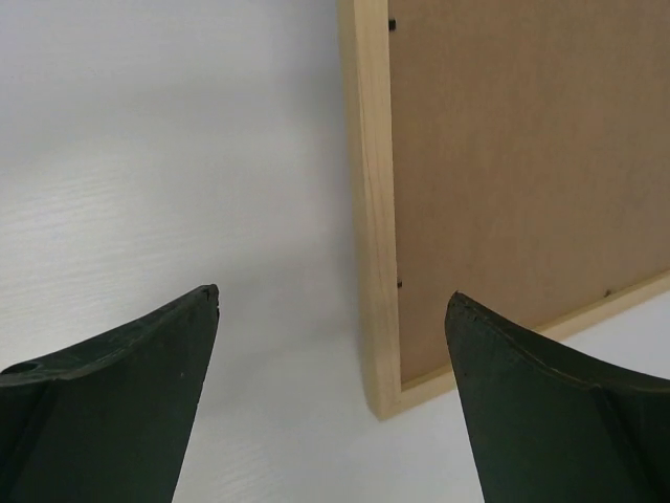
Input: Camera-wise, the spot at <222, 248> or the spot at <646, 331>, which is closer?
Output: the spot at <222, 248>
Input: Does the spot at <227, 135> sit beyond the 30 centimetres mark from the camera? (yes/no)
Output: no
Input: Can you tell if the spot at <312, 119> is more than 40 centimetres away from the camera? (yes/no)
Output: no
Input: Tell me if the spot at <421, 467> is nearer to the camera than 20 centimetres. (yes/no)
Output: no
